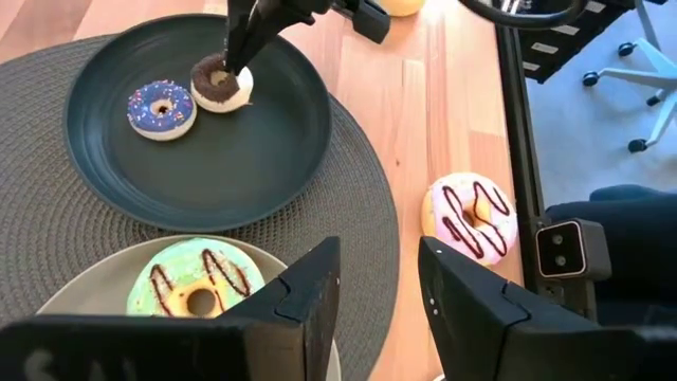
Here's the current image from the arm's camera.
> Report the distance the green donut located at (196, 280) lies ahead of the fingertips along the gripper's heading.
About 0.085 m, forward only.
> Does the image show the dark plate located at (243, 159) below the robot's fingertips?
No.
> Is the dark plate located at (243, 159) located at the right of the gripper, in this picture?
no
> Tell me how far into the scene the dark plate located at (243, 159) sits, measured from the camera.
The camera is 0.284 m from the dark plate located at (243, 159).
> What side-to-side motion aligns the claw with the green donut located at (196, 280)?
Maybe 0.101 m left.
